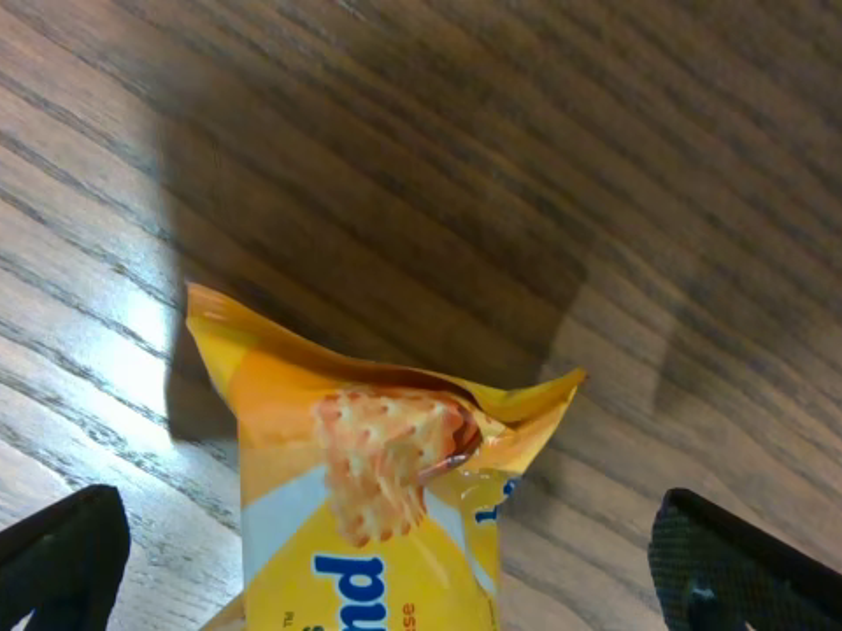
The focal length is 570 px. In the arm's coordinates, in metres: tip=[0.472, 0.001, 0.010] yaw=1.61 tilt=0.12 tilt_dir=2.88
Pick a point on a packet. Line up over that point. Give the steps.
Packet: pixel (390, 449)
Where the gripper would land: (380, 517)
Gap right in the image ≈ 0.001 m
Gap up in the image ≈ 0.020 m
Image right, in the arm's axes = (cos(yaw), sin(yaw)) = (cos(1.61), sin(1.61)) = (-0.039, 0.999)
Image up, in the arm's axes = (-sin(yaw), cos(yaw)) = (-0.999, -0.039)
Move = gap right * image right + gap up * image up = 0.001 * (-0.039, 0.999) + 0.020 * (-0.999, -0.039) = (-0.020, 0.000) m
Goal = tip + move = (0.472, 0.001) + (-0.020, 0.000) = (0.452, 0.001) m
Length of the move = sqrt((-0.020)^2 + 0.000^2) = 0.02000 m
Lined up before moving (within 0.02 m)? 0.02000 >= 0.02, so no
